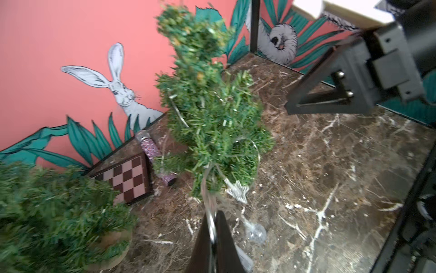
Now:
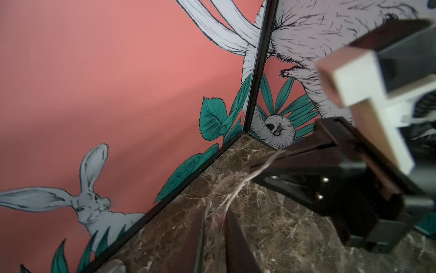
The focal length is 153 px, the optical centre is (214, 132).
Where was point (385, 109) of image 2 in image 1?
out of view
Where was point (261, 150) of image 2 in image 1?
[262, 65]
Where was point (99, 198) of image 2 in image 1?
[126, 89]
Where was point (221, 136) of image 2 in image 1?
[224, 55]
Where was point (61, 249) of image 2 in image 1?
[111, 118]
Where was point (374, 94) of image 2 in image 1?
out of view
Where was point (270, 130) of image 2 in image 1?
[275, 44]
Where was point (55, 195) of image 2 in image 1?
[98, 77]
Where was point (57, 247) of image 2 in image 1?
[108, 116]
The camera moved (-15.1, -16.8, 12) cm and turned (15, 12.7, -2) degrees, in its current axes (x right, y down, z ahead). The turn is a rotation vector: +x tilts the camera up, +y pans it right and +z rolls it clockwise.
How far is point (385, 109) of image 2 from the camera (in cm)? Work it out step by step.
Same point in image 1: out of view, so can't triangulate
Depth: about 9.2 cm
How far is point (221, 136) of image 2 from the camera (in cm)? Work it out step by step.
Same point in image 1: (224, 55)
Lens distortion: small, but non-square pixels can throw off triangulation
Depth: about 69.7 cm
